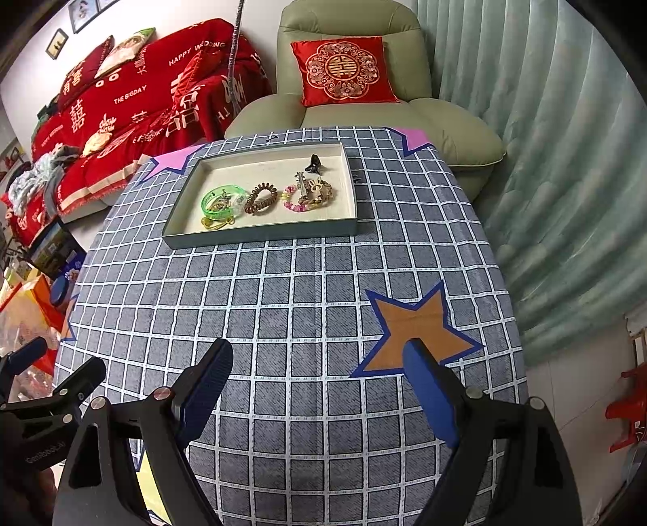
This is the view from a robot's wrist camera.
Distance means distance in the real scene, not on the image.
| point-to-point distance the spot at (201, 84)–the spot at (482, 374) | 119.2 cm |
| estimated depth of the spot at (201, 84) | 69.4 cm |
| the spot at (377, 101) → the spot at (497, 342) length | 100.4 cm |
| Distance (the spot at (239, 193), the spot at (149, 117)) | 135.0 cm |
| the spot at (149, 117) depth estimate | 101.6 cm |
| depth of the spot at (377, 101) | 83.3 cm |
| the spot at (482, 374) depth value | 23.2 cm |
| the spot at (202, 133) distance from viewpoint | 83.3 cm |
